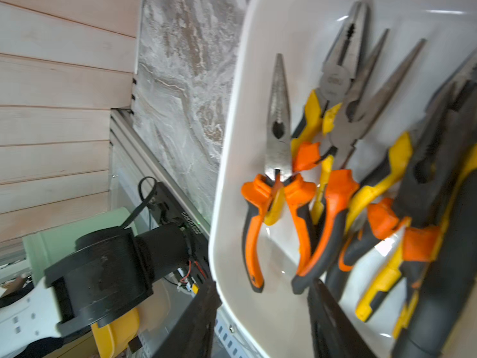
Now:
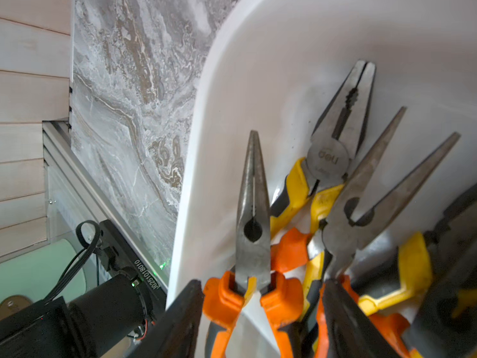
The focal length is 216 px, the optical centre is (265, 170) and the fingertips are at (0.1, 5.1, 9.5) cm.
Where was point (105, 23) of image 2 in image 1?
[166, 18]
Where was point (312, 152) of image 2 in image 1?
[323, 80]
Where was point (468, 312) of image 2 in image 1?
[434, 169]
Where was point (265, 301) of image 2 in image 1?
[287, 190]
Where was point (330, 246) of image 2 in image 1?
[335, 141]
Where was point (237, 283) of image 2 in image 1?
[267, 176]
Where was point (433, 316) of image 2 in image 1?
[411, 179]
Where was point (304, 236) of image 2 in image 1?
[316, 142]
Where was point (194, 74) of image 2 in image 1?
[234, 44]
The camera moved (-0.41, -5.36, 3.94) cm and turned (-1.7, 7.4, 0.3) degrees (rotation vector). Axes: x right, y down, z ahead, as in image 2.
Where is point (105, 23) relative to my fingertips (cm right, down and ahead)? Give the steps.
Match in image 1: (166, 18)
Lens distortion: small, but non-square pixels can throw off triangulation
Depth by eye: about 21.1 cm
Right of the camera: about -15.7 cm
Down from the camera: about -13.4 cm
From the fingertips = (right, down, depth) - fingertips = (-15.7, -13.4, 21.1) - (0.1, 5.1, 9.5) = (-15.8, -18.5, 11.6) cm
Between the fingers? no
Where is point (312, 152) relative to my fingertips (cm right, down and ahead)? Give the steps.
Match in image 1: (323, 80)
Lens distortion: small, but non-square pixels can throw off triangulation
Depth by eye: about 10.7 cm
Right of the camera = (x - centre x) * depth / focal length = (312 - 265) * 10.7 / 216 = 2.3 cm
Down from the camera = (y - centre y) * depth / focal length = (152 - 170) * 10.7 / 216 = -0.9 cm
From the fingertips = (right, down, depth) - fingertips = (2.3, -0.9, 10.7) - (0.1, 5.1, 9.5) = (2.2, -6.0, 1.2) cm
Between the fingers? no
